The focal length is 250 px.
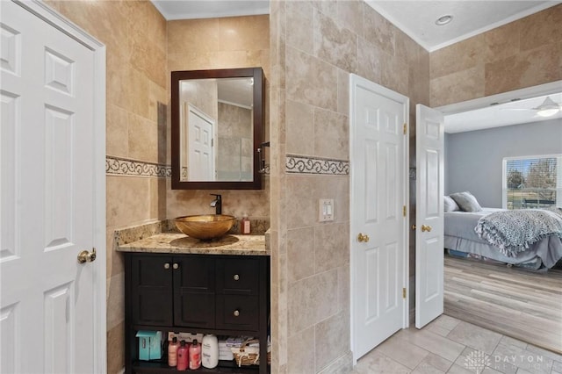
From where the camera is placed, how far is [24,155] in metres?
1.15

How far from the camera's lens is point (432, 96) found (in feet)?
8.74

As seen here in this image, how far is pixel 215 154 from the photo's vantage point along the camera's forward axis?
2168 mm

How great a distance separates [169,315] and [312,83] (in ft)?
5.94

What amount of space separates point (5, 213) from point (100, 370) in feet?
3.62

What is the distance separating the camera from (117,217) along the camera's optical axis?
169 cm

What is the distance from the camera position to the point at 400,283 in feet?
7.47

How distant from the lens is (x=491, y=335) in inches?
88.2

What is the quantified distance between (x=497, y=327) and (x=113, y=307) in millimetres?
3233

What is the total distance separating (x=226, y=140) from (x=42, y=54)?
1.19m

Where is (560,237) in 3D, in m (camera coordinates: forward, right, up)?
(3.72, 4.12, -0.74)

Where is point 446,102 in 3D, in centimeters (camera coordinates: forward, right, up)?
(258, 169, 87)

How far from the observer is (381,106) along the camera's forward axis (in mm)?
2082

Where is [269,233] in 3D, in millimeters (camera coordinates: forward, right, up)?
(1584, -74, -289)

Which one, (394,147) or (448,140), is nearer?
(394,147)

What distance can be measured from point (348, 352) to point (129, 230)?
1800 mm

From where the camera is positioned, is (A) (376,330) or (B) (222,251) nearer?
(B) (222,251)

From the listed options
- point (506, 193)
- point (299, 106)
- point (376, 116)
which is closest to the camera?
point (299, 106)

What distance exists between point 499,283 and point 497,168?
4429 millimetres

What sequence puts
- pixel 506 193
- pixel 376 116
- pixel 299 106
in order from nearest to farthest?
pixel 299 106 → pixel 376 116 → pixel 506 193

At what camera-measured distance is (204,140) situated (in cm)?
218

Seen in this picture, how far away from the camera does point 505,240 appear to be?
3.89 m
